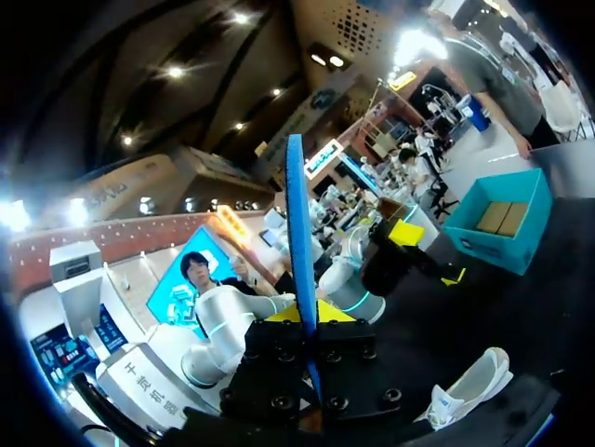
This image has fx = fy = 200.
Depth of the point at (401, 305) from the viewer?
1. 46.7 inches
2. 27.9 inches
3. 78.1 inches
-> 2.
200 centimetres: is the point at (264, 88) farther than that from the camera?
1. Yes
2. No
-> 1.
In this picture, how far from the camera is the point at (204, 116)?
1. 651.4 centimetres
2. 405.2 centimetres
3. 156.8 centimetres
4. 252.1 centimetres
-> 2.
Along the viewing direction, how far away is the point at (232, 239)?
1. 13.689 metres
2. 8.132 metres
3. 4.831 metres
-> 3.
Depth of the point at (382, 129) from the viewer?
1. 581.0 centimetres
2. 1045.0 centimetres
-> 1.
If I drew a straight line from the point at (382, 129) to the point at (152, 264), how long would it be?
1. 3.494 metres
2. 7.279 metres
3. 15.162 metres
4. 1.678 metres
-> 2.
